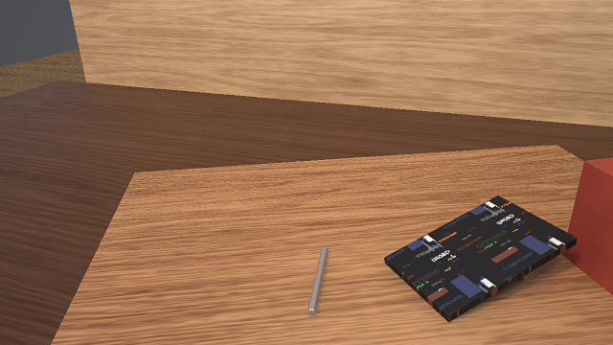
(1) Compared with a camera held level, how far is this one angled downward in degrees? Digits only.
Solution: 24
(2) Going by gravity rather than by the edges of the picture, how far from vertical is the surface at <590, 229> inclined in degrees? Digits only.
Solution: 0
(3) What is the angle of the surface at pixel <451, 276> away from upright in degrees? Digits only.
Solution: 76
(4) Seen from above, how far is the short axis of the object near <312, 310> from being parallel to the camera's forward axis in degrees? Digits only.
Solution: 81
